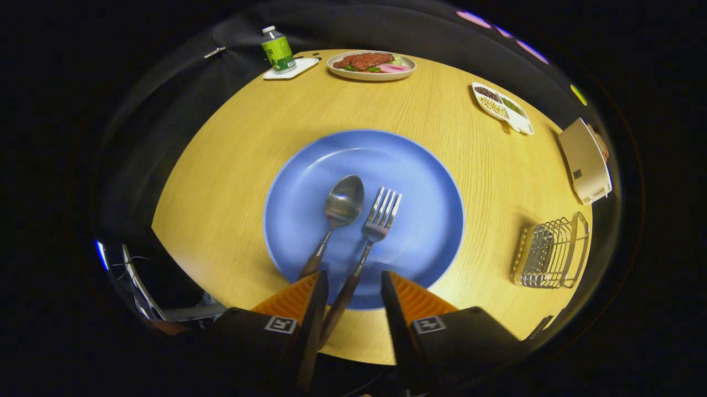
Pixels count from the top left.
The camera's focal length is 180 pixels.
The camera sees the spoon at <335, 218> at a depth of 19 cm.
The camera sees the fork at <371, 237> at a depth of 18 cm.
Relative to the camera, the spot at <455, 213> sits at a depth of 17 cm.
The vector from the fork at <371, 237> to the spoon at <335, 218> has a length of 4 cm.
